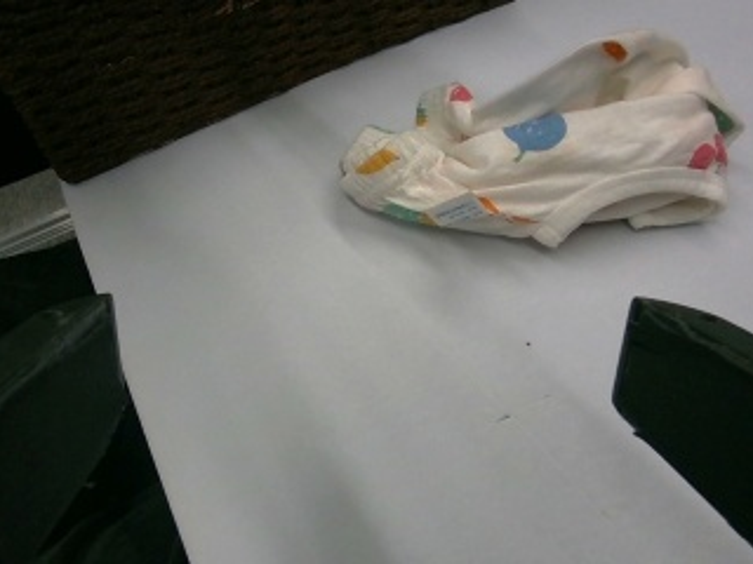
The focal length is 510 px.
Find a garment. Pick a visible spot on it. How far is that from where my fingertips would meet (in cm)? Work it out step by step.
Where the fingertips would meet: pixel (364, 311), depth ≈ 11.2 cm
Garment: pixel (542, 153), depth ≈ 21.5 cm
Ahead = object depth - fingertip depth = 21.5 - 11.2 = 10.3 cm
Right of the fingertips ≈ 8.3 cm
Down from the fingertips ≈ -6.0 cm
Distance = √(ahead² + right² + down²) = √(10.3² + 8.3² + (-6.0)²) = 14.5 cm
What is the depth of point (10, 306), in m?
0.28
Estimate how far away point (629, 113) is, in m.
0.22
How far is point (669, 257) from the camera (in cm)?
22.3
